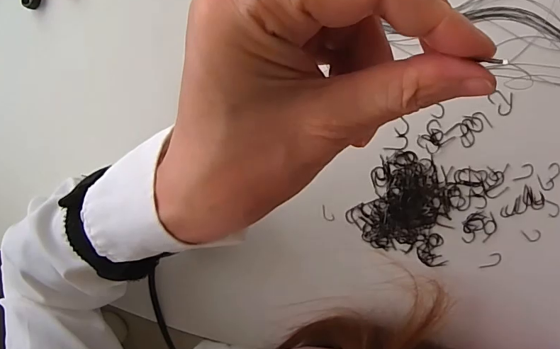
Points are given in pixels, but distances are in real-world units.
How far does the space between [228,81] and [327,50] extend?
0.147 feet

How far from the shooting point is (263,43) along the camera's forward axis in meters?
0.11

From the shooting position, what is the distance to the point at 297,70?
11.7cm

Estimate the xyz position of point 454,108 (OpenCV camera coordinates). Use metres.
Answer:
(0.105, -0.038, 0.246)

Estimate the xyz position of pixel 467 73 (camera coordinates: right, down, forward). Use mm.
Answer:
(53, -28, 114)

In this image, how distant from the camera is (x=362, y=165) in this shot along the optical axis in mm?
262

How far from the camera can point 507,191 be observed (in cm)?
24.9

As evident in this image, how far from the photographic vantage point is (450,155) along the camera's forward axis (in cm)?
25.2

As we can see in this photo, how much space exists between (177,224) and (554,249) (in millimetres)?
244

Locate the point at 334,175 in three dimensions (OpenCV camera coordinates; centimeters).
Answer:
(3.3, 0.1, 26.8)

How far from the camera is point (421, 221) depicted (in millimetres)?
262

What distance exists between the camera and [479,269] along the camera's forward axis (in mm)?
264

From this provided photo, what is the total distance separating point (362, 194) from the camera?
0.875 feet

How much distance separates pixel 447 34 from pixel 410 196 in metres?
0.17

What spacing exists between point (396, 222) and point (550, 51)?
0.15m

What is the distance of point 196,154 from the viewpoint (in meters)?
0.13
